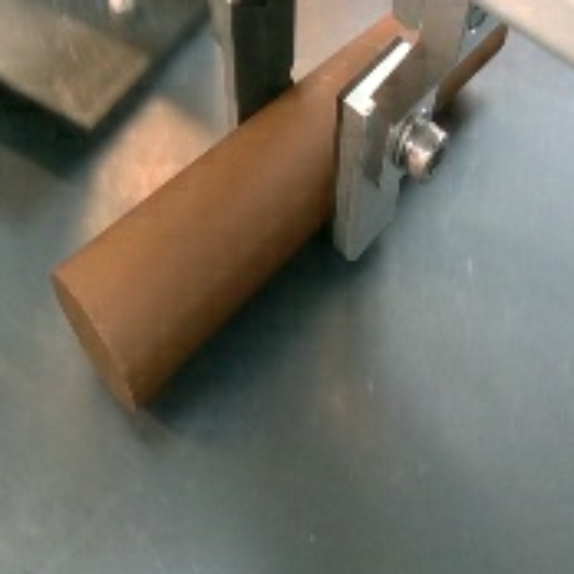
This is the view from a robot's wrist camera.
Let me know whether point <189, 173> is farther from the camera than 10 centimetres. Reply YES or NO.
YES
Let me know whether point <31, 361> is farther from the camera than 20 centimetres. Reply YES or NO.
NO
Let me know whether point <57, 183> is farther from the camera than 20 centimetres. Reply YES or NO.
NO
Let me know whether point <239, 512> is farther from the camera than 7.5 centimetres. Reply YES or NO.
YES
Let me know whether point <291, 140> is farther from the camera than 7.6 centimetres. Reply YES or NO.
YES
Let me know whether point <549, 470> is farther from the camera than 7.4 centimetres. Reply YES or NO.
YES
